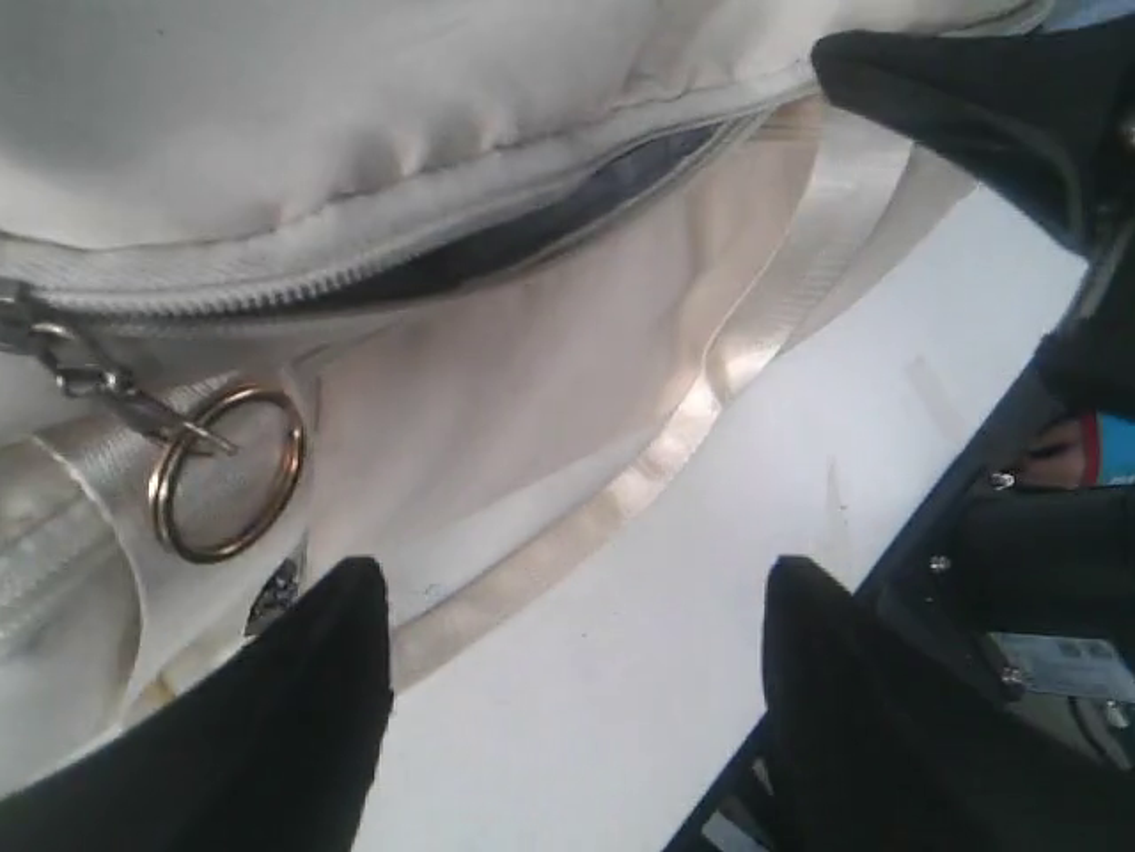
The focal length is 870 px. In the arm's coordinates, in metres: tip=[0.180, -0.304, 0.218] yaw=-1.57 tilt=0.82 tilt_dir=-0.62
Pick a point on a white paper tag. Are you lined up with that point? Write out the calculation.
White paper tag: at (1073, 666)
Spot straight below the gripper: (246, 630)
Gap right in the image ≈ 0.360 m
Gap up in the image ≈ -0.015 m
Image right, in the arm's axes = (cos(yaw), sin(yaw)) = (cos(-1.57), sin(-1.57)) = (0.001, -1.000)
Image up, in the arm's axes = (-sin(yaw), cos(yaw)) = (1.000, 0.001)
Move = gap right × image right + gap up × image up = 0.360 × (0.001, -1.000) + (-0.015) × (1.000, 0.001) = (-0.015, -0.360) m
New position = tip + move = (0.180, -0.304) + (-0.015, -0.360) = (0.165, -0.664) m
Length of the move = √((-0.015)² + (-0.360)²) = 0.360 m
Lined up (within 0.02 m)? 0.360 ≥ 0.02, so no
